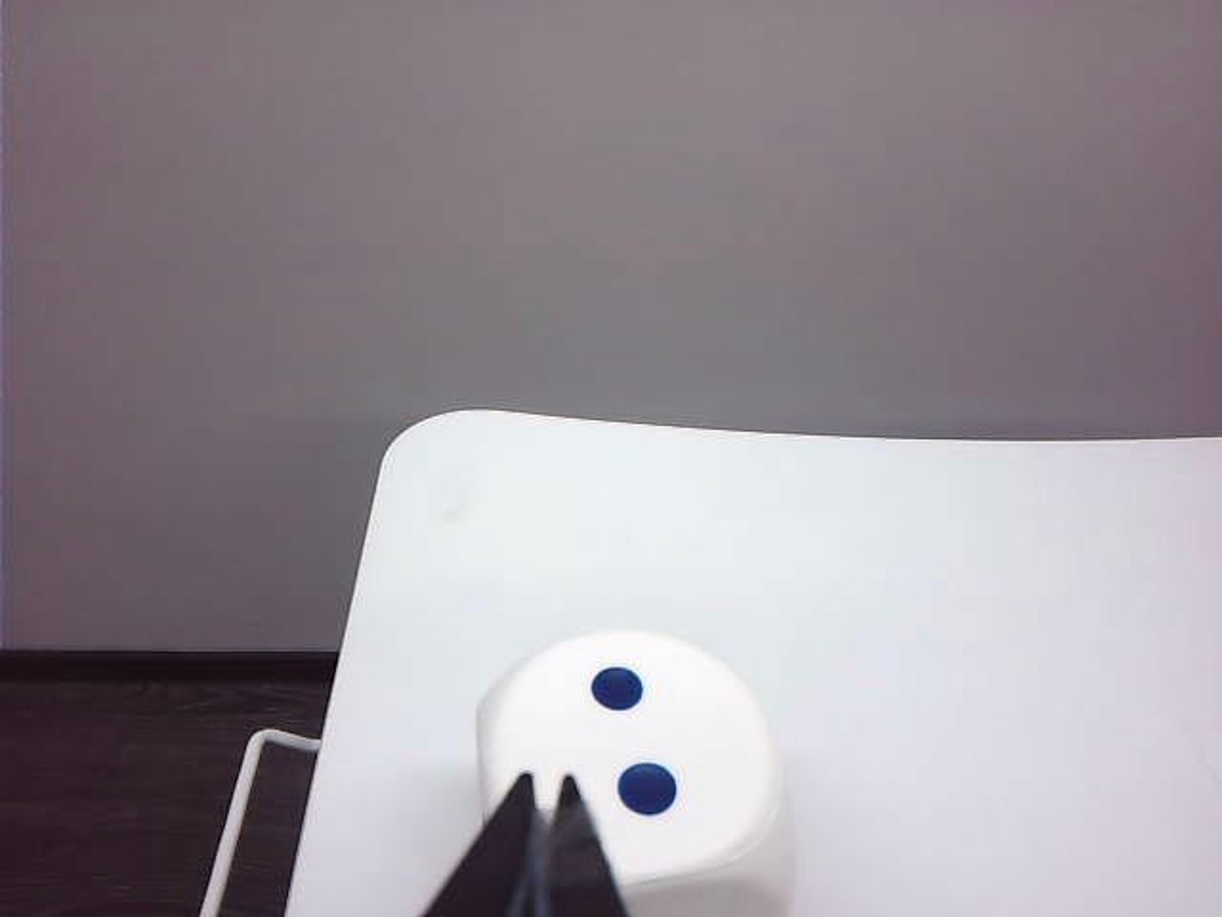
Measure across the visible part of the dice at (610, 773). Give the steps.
Real size ≈ 7.9 cm
Opposite edges: (480, 773), (781, 773)
Size in pixels = 781 - 480 = 301 px
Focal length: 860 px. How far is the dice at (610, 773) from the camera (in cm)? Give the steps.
Depth = focal length × real size / size in pixels = 860 × 7.9 / 301 = 22.6 cm
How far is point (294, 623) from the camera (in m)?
1.087
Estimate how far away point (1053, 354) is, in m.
0.877
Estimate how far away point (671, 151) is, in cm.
73.2
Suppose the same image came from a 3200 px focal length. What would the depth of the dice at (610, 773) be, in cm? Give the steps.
Depth = focal length × real size / size in pixels = 3200 × 7.9 / 301 = 84.0 cm
